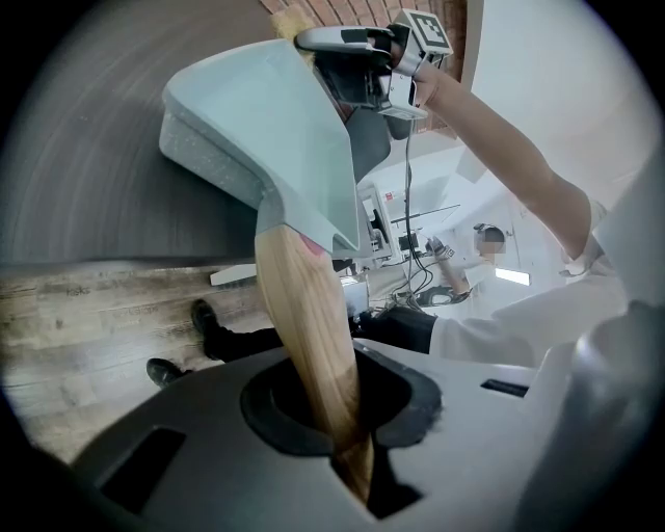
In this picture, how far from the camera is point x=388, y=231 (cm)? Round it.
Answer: About 108 centimetres.
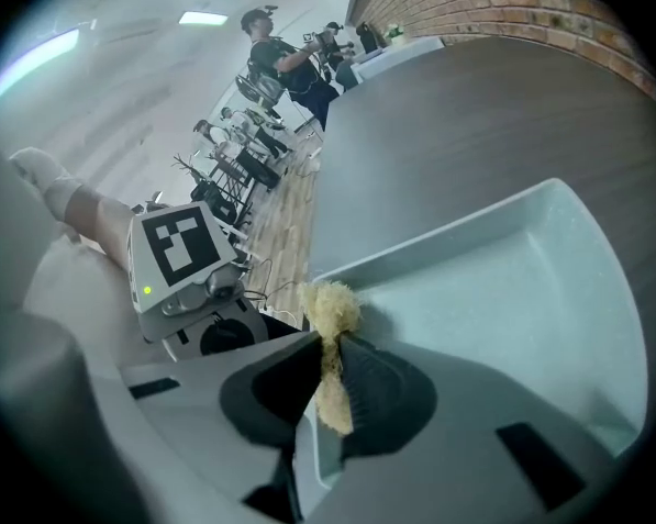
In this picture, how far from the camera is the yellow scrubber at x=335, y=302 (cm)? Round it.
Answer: About 11 centimetres.
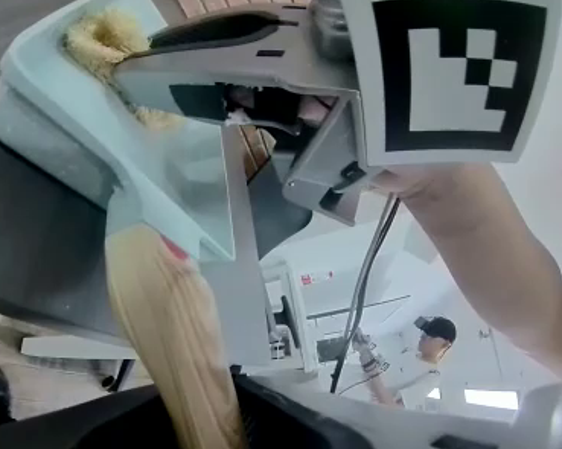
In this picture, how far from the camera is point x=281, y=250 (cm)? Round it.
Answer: About 125 centimetres.
